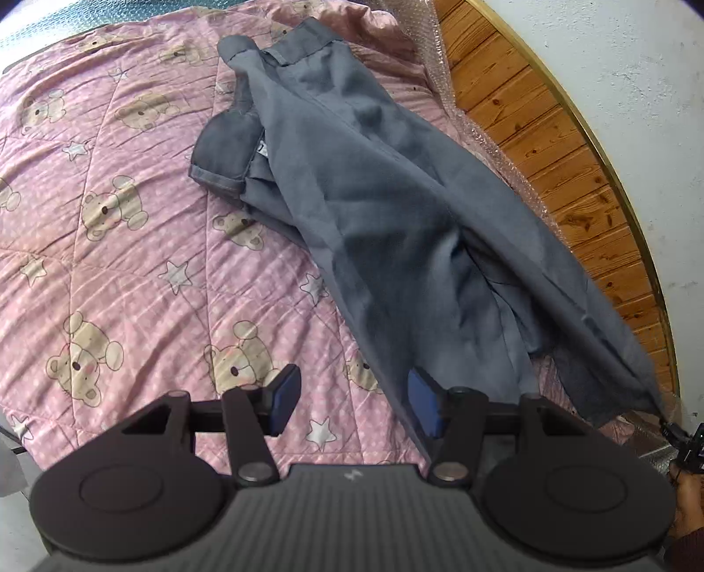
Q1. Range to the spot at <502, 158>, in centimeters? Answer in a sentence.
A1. The range from the camera to the spot at <502, 158> is 56.9 cm.

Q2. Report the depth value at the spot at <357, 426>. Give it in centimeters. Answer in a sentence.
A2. The depth of the spot at <357, 426> is 28.4 cm.

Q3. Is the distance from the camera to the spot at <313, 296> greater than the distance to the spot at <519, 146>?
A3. no

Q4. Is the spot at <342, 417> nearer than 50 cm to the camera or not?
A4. yes

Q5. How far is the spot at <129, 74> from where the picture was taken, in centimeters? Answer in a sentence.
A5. In camera coordinates, the spot at <129, 74> has a depth of 24.5 cm.

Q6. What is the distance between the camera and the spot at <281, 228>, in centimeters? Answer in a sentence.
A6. From the viewpoint of this photo, the spot at <281, 228> is 29.5 cm away.

